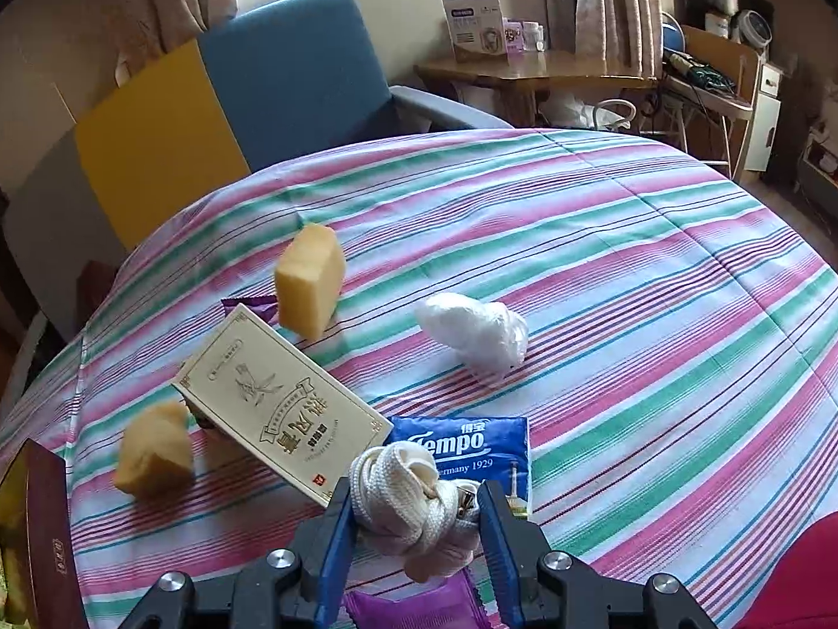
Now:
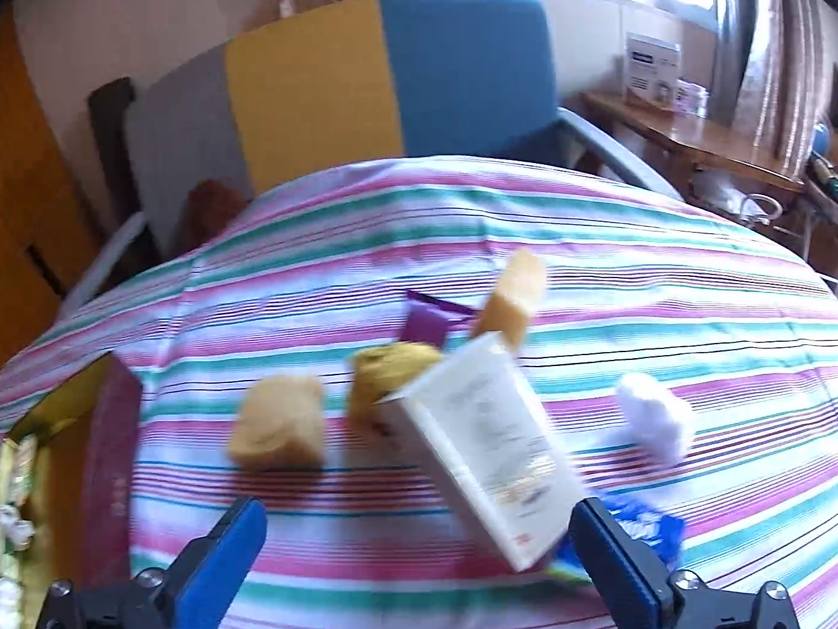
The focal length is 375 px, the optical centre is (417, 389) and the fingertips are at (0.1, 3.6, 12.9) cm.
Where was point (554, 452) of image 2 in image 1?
[323, 390]
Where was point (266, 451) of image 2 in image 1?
[138, 477]
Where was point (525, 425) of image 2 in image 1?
[285, 374]
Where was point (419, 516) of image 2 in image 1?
[271, 493]
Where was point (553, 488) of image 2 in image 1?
[335, 424]
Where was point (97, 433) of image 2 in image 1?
[31, 513]
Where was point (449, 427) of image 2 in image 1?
[213, 396]
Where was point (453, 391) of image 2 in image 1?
[211, 365]
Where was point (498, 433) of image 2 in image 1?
[256, 387]
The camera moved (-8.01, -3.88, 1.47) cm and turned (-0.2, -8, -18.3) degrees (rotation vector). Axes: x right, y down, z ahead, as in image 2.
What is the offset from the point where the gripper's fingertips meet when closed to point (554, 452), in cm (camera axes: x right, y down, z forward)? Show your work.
In image 1: (323, 390)
Lens distortion: small
Without the rotation = (323, 390) rotated by (0.2, 8, 18.3) degrees = (381, 368)
Parallax in x = 381 - 554 = -173 px
Pixels from centre = 381 - 417 = -36 px
Depth = (focal length * move right - pixels from centre * move ahead) / parallax = (375 * (-8.01) - (-36) * 1.47) / (-173) = (-3003.75 - (-52.92)) / (-173) = -2950.83 / (-173) = 17.1 cm
Right of the camera ~ 6.6 cm
Down from the camera ~ 3.0 cm
From the fingertips = (right, down, depth) - fingertips = (6.6, 3.0, 17.1) - (0.1, 3.6, 12.9) = (6.5, -0.6, 4.2) cm
Would the fingertips close on that exact spot? no
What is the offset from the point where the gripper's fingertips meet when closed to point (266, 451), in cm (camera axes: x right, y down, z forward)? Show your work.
In image 1: (138, 477)
Lens distortion: too large to triangulate
Estimated depth ~ 21.5 cm
Right of the camera ~ -9.3 cm
Down from the camera ~ 3.8 cm
From the fingertips = (right, down, depth) - fingertips = (-9.3, 3.8, 21.5) - (0.1, 3.6, 12.9) = (-9.4, 0.2, 8.6) cm
Would the fingertips close on that exact spot? no
